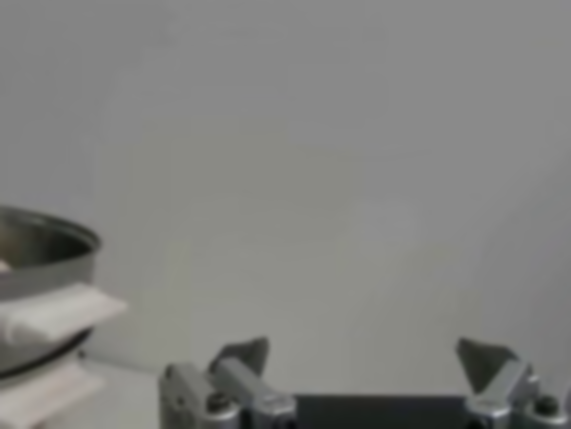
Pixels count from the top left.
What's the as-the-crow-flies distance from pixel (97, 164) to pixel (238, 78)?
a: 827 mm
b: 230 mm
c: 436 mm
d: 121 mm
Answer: b
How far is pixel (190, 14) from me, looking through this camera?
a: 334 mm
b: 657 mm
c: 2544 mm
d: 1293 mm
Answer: b
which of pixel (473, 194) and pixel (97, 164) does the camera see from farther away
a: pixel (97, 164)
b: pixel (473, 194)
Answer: a
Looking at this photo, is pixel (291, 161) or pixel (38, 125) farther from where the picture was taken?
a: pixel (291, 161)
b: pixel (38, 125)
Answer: b
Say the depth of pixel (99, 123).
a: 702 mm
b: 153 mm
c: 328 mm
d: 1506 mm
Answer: a
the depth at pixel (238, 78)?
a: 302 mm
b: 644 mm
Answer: b
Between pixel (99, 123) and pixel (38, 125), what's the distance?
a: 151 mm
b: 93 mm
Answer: b
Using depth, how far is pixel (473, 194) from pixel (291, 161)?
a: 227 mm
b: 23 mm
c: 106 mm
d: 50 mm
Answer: a
